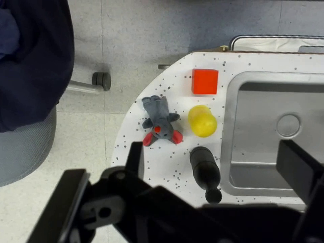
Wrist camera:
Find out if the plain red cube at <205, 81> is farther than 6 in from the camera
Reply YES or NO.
YES

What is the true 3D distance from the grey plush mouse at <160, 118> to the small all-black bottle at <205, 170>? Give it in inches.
Roughly 3.4 in

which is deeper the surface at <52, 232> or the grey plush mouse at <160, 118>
The grey plush mouse at <160, 118>

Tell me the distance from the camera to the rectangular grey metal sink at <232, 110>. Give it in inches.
Roughly 13.2 in

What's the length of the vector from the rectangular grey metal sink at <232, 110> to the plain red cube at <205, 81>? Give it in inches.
Roughly 2.6 in

